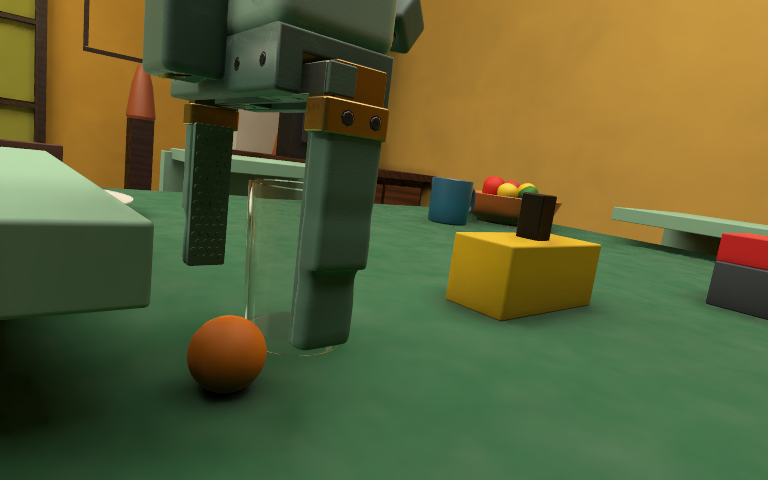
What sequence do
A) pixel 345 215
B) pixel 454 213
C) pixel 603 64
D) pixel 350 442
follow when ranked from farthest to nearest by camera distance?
pixel 603 64, pixel 454 213, pixel 350 442, pixel 345 215

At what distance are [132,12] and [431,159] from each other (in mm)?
2964

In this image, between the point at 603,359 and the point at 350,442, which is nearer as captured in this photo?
the point at 350,442

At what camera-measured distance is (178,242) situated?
50.0 cm

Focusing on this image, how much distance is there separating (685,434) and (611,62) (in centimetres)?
213.1

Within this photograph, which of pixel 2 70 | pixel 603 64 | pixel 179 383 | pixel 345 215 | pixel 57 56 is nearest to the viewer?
pixel 345 215

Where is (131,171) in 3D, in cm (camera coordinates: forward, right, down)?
(343.4, -183.4, -49.7)

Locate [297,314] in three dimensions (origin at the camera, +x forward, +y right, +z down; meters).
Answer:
(0.161, -0.029, 0.025)

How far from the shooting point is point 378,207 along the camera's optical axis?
1199 millimetres

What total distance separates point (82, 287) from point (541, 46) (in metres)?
2.459

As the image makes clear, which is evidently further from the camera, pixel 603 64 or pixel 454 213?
pixel 603 64

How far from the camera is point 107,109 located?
3945mm

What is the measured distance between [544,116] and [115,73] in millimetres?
3526

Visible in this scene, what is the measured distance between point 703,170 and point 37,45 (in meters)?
4.291

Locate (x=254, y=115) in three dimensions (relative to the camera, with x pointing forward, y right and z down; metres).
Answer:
(3.820, -1.046, -1.006)

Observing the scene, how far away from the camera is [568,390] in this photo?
257 mm

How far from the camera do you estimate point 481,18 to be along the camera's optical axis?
2531 millimetres

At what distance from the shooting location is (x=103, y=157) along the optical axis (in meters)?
3.996

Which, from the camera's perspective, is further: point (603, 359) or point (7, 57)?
point (7, 57)

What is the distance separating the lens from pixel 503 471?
0.178m

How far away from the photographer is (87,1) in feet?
12.195

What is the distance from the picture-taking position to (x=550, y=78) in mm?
2220
